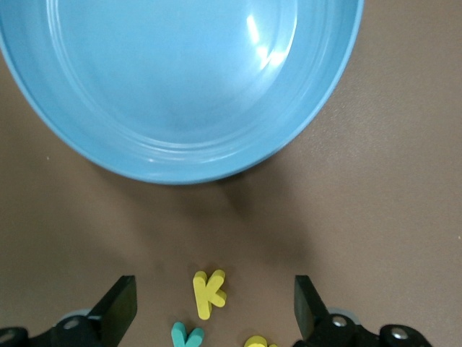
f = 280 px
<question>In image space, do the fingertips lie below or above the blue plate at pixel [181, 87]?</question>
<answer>below</answer>
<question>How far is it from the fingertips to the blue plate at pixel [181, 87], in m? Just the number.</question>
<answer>0.120</answer>
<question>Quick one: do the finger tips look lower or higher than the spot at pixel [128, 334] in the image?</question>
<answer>higher</answer>
